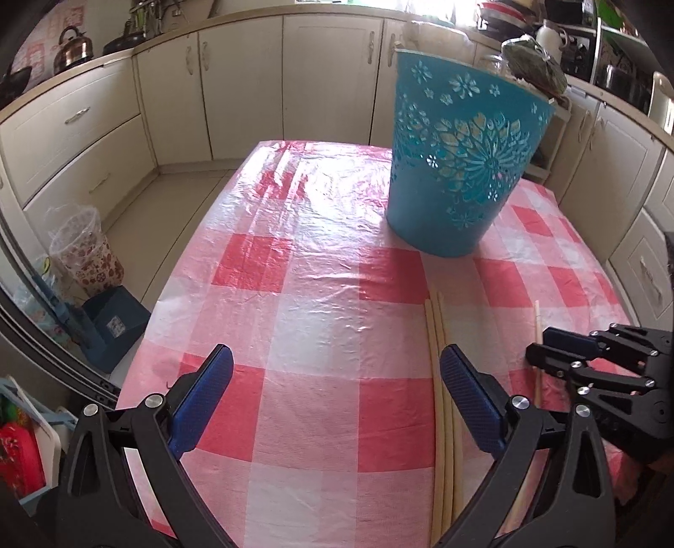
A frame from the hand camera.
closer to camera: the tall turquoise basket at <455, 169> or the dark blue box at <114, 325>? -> tall turquoise basket
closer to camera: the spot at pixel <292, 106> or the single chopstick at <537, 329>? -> single chopstick at <537, 329>
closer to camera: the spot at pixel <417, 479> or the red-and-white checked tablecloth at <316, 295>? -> spot at pixel <417, 479>
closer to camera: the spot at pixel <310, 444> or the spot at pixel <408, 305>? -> spot at pixel <310, 444>
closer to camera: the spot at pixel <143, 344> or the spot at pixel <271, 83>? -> spot at pixel <143, 344>
